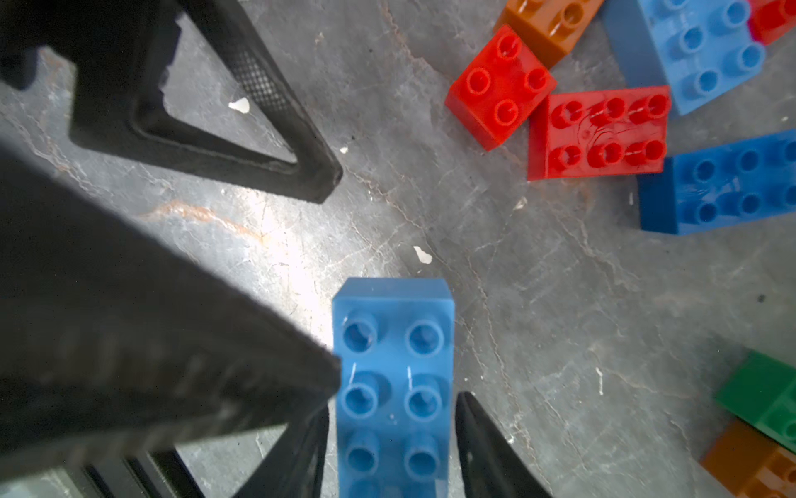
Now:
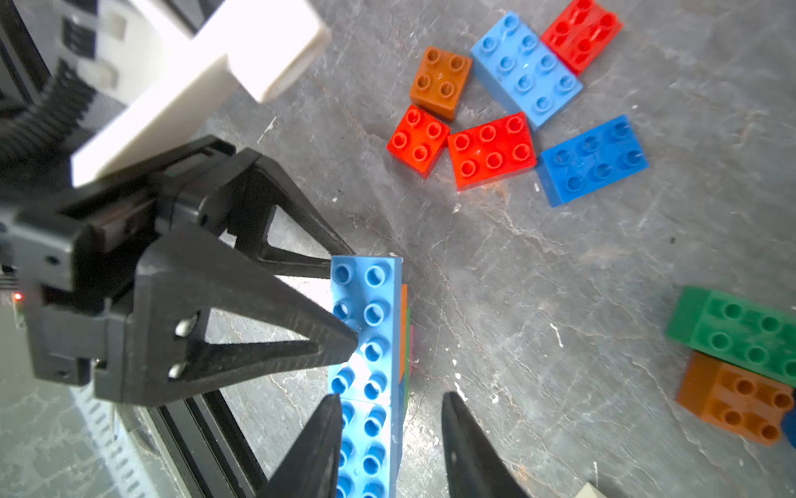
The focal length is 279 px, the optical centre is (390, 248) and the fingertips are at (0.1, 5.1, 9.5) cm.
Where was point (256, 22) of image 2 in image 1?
out of view
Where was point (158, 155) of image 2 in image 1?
out of view
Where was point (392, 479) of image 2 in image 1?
out of view
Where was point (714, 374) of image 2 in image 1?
[764, 456]
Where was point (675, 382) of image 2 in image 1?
[705, 445]
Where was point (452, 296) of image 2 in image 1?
[487, 318]
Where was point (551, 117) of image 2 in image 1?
[702, 106]
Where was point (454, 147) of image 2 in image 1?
[560, 116]
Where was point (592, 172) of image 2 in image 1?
[733, 202]
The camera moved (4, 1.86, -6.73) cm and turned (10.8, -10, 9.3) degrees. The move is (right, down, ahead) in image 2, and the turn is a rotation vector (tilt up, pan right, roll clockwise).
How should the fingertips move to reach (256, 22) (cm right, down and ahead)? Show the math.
In image 1: out of view, so can't triangulate
Depth ≈ 7.7 cm
Right of the camera ≈ -3.7 cm
Down from the camera ≈ -5.8 cm
From the fingertips = (right, down, depth) - fingertips = (-3.7, -5.8, 7.7) - (0.1, 5.1, 9.5) = (-3.8, -10.9, -1.8) cm
If I closed now, would that point be between the fingertips? no
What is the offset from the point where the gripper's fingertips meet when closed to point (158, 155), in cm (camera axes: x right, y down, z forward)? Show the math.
In image 1: out of view, so can't triangulate
Depth ≈ 10.9 cm
Right of the camera ≈ -9.1 cm
Down from the camera ≈ -3.4 cm
From the fingertips = (right, down, depth) - fingertips = (-9.1, -3.4, 10.9) - (0.1, 5.1, 9.5) = (-9.2, -8.5, 1.4) cm
If I closed now, would that point be between the fingertips? no
